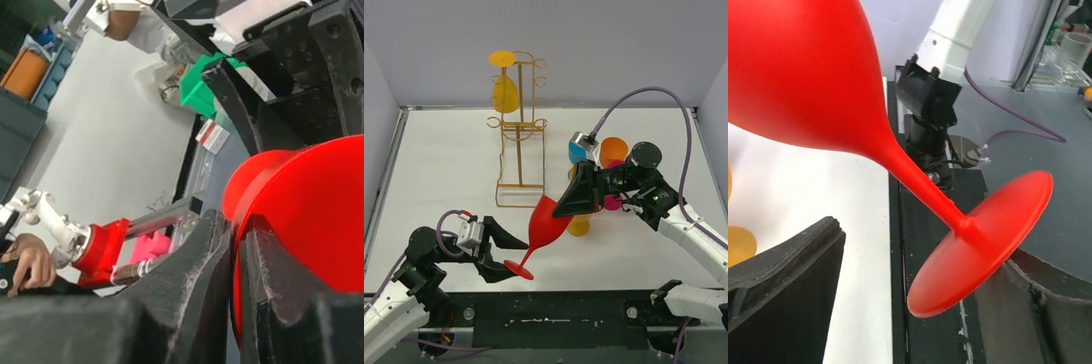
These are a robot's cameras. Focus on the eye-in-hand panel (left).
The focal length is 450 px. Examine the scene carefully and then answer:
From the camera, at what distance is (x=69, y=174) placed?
91.19 inches

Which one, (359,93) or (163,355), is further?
(359,93)

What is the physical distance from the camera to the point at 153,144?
2.642m

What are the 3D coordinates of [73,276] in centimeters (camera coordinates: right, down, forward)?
(-26.1, 23.3, 115.3)

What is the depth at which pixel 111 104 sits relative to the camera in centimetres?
258.6

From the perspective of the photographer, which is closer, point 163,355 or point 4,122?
point 163,355

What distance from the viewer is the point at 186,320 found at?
0.067 meters

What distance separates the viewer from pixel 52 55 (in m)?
2.599

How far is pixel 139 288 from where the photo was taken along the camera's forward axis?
0.084 m

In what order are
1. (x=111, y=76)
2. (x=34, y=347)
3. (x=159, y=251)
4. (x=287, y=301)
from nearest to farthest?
(x=34, y=347) < (x=287, y=301) < (x=159, y=251) < (x=111, y=76)

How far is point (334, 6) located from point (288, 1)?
34 millimetres

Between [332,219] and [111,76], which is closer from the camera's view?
[332,219]

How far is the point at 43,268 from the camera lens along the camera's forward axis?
3.458ft

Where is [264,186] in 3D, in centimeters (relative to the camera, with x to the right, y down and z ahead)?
(2.4, 0.1, 12.7)

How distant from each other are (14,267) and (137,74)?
191.0 cm

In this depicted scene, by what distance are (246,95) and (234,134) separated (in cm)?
64.2

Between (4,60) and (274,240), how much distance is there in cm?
292.2

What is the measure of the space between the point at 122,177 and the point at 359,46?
228.3cm

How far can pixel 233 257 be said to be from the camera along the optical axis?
123 millimetres

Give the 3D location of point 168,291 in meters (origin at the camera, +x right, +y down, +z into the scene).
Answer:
(-0.002, 0.019, 0.080)

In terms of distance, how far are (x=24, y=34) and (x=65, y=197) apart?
135.1 centimetres

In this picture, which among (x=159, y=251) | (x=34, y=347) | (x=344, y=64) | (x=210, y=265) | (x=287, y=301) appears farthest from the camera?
(x=159, y=251)

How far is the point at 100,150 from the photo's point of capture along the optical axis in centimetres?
245.1
